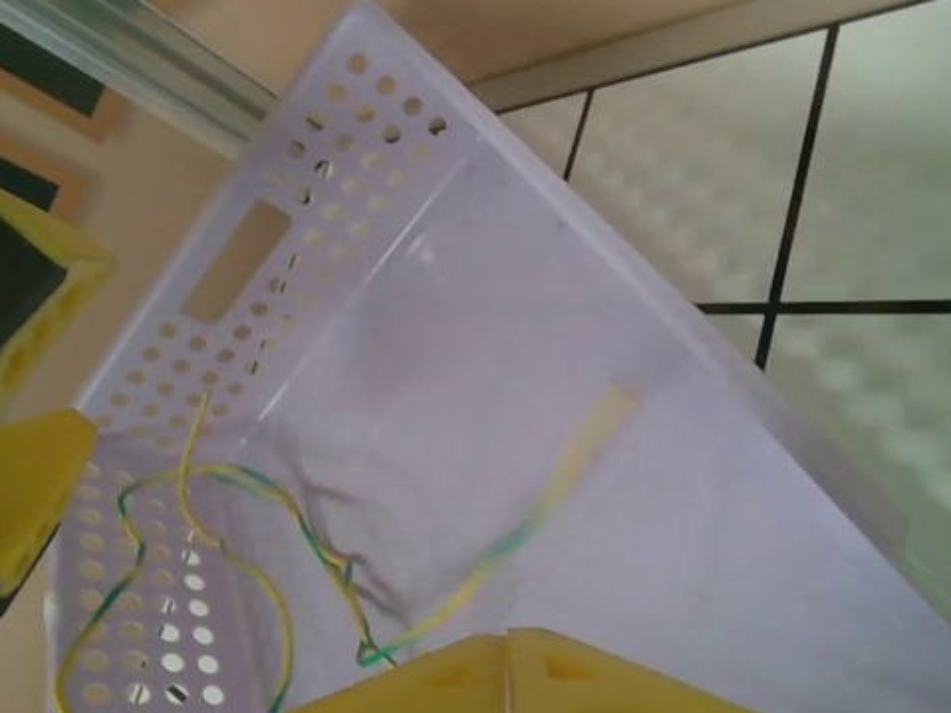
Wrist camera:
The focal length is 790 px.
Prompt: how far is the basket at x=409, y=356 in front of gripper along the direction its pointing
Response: About 23.9cm.

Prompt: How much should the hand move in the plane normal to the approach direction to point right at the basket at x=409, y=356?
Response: Aligning the claw with the basket at x=409, y=356 in the gripper's own frame takes 3.8cm to the left and 6.8cm down.

